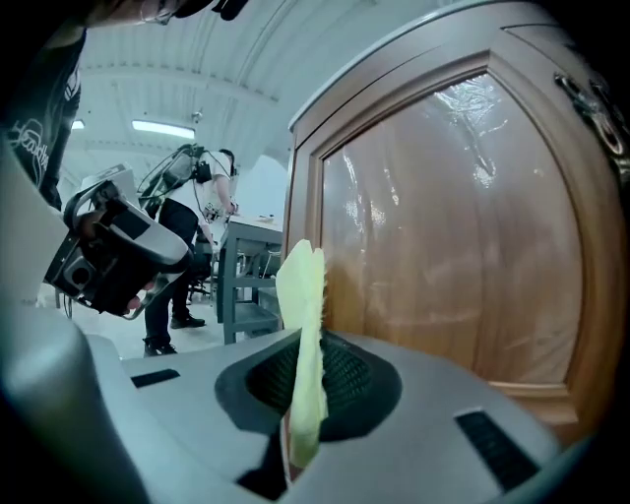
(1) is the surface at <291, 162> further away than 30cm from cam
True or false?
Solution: False.
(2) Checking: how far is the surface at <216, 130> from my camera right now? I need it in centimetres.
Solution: Roughly 192.9cm.
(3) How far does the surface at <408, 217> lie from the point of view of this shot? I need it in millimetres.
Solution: Somewhere near 76mm.
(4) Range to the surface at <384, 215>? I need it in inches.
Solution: About 3.5in from the camera.
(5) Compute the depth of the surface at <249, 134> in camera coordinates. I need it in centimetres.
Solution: It's 216.1cm away.
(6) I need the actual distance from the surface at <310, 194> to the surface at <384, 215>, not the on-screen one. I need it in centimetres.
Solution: Roughly 8.5cm.
